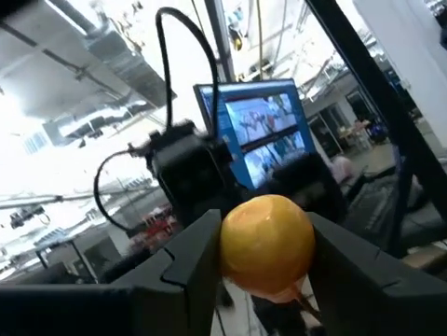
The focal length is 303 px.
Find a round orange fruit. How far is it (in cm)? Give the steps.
Position in the image: (267, 244)
Edge pixels: (245, 289), (287, 199)
Size in the image = √((287 − 245)² + (289 − 199)²) = 99 px
Physical size ≈ 3.0 cm
Distance from the camera = focal length × physical size ÷ size in the image = 303 × 3.0 ÷ 99 = 9.2 cm
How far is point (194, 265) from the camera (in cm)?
6.6
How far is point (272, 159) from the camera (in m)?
1.080
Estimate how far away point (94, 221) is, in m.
4.896
